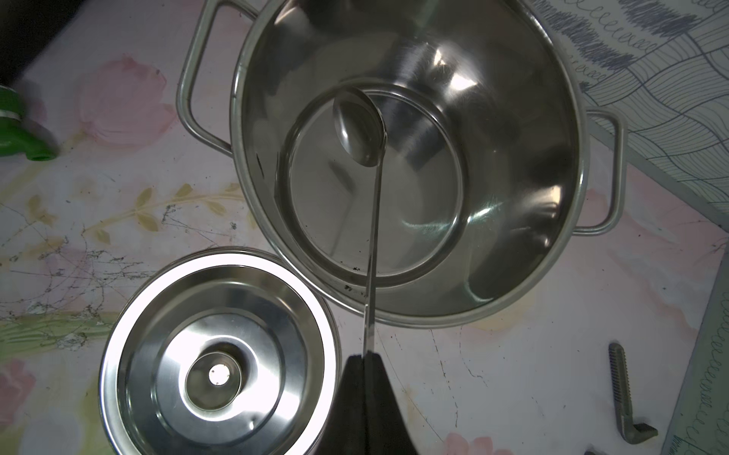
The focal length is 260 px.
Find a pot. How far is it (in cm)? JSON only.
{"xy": [461, 70], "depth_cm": 28.1}
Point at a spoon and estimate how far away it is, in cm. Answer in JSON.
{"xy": [358, 119], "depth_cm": 23.4}
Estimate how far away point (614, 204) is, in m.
0.193
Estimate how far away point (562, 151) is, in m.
0.213
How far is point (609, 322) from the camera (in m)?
0.377
